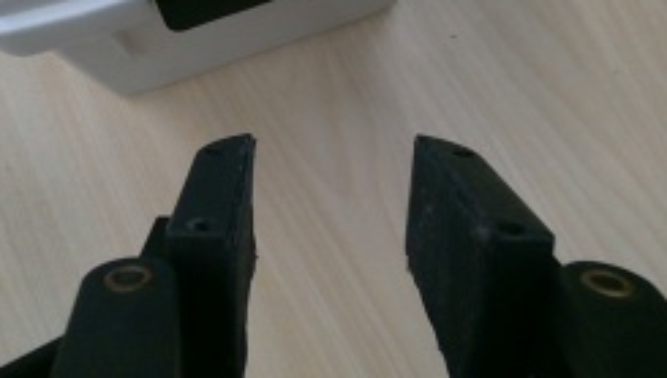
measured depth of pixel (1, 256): 27cm
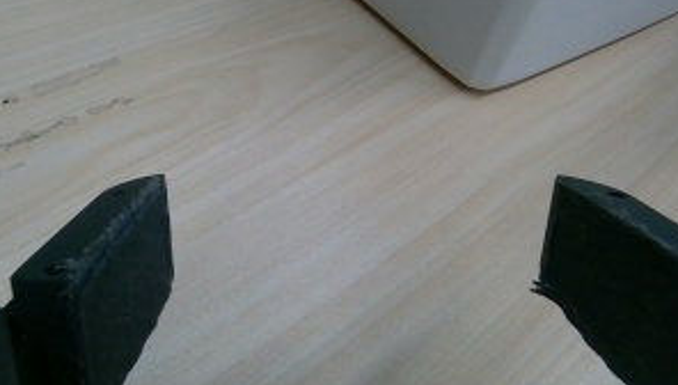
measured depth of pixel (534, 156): 22cm
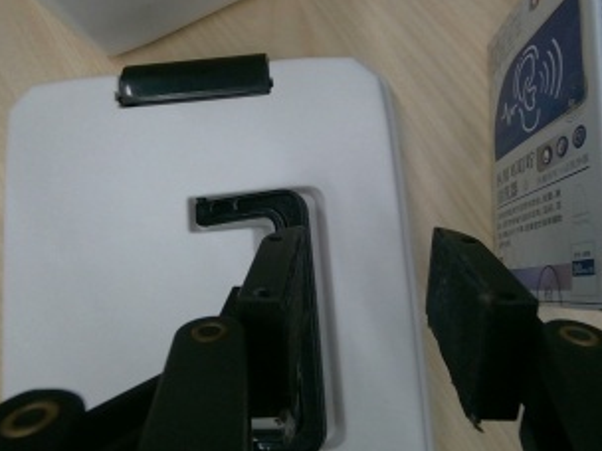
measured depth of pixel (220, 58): 20cm
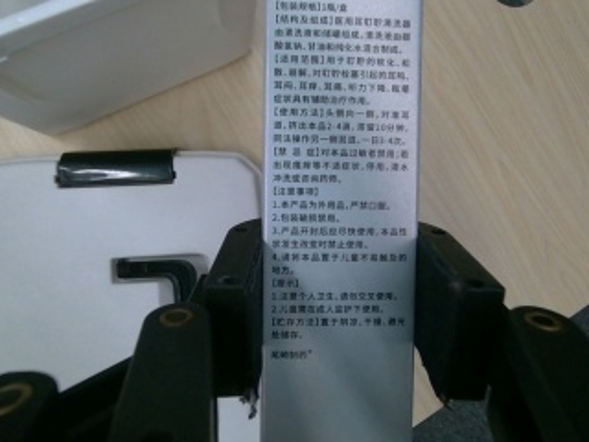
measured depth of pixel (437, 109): 30cm
